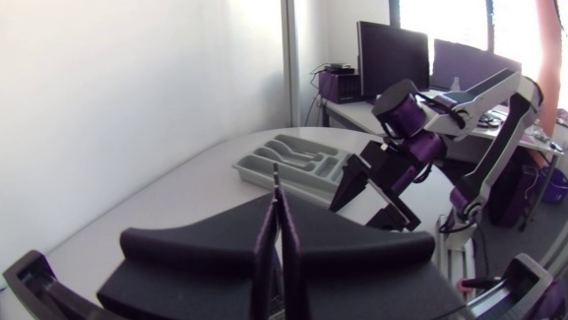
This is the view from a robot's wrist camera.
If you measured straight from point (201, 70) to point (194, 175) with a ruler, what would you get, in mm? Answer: 423 mm
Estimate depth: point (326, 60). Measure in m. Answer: It's roughly 2.025 m from the lens.
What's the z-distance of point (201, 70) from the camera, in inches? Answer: Point (201, 70) sits about 31.8 in away.
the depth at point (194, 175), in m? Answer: 0.750 m or so.
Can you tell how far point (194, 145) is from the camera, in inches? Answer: Approximately 34.4 in.
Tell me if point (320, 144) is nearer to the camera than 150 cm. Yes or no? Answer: Yes.
